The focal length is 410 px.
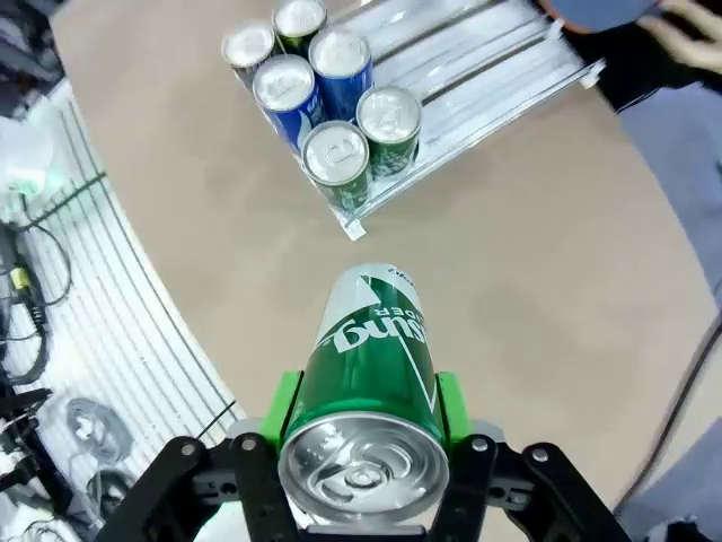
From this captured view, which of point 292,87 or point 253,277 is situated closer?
point 292,87

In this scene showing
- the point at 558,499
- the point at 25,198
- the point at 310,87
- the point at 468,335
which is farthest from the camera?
the point at 25,198

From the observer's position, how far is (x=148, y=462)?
60.5 cm

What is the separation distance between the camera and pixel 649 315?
42.1 cm

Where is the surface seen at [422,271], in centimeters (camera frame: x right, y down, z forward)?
(6.9, -1.0, 43.9)

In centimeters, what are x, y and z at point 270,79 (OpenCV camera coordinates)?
(-7.3, -16.6, 30.2)

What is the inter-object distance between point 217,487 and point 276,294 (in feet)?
1.182

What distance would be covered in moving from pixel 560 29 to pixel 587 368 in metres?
0.432

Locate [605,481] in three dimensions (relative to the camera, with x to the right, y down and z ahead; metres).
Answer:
(0.330, 0.269, 0.426)

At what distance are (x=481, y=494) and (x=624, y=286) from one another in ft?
1.489

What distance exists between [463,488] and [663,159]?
1.790 m

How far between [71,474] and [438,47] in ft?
3.213

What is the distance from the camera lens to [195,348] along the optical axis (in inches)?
23.56

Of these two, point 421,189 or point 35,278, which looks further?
point 35,278

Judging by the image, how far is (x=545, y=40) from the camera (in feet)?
1.373

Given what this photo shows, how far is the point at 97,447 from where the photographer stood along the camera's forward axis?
59.6 cm

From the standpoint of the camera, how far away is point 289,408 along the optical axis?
12.1cm

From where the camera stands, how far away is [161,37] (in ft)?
1.492

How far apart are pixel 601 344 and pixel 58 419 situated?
0.932 m

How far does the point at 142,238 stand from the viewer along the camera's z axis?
1.505ft

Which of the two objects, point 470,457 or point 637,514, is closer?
point 470,457

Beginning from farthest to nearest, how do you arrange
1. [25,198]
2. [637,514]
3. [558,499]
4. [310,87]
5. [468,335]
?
1. [637,514]
2. [25,198]
3. [468,335]
4. [310,87]
5. [558,499]

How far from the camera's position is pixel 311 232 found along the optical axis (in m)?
0.446
